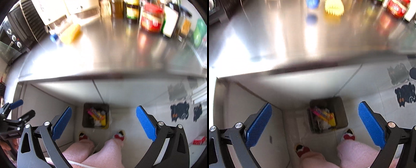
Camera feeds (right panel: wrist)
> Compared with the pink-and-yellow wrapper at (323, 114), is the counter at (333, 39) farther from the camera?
Nope.
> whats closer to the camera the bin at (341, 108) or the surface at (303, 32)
The surface at (303, 32).
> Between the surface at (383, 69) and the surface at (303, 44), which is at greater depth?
The surface at (383, 69).
